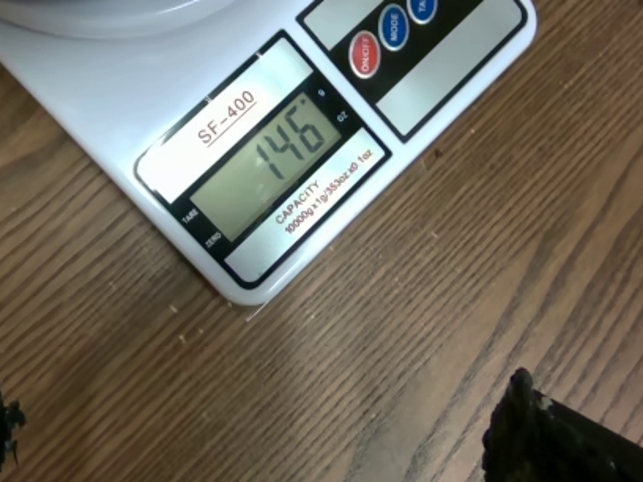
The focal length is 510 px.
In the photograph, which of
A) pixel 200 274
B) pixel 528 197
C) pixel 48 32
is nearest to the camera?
pixel 48 32

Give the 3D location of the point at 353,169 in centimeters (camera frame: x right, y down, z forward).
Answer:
(1.0, -2.4, 17.3)

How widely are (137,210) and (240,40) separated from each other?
6.7 centimetres

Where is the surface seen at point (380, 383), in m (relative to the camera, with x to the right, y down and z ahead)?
(0.020, 0.051, 0.188)

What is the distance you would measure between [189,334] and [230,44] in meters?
0.10

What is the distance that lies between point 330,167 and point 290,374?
0.07 metres

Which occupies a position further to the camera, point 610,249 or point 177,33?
point 610,249

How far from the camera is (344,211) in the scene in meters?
0.17

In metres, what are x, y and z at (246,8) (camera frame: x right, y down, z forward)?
(-0.024, -0.075, 0.161)

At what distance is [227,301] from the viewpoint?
0.584 ft

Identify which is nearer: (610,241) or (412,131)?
(412,131)

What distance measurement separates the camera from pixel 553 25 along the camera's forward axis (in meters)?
0.21

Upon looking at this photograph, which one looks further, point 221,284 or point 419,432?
point 419,432

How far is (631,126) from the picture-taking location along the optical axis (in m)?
0.21

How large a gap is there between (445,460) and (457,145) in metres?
0.12

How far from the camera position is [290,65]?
6.54 inches

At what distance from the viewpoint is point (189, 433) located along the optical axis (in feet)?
0.57

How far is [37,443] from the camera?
16.2cm

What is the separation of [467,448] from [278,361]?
0.08m

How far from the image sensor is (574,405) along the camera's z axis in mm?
202

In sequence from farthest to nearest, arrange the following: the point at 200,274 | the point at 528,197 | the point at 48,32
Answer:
the point at 528,197
the point at 200,274
the point at 48,32

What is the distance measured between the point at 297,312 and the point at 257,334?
0.052 feet

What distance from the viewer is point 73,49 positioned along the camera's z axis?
0.15 meters
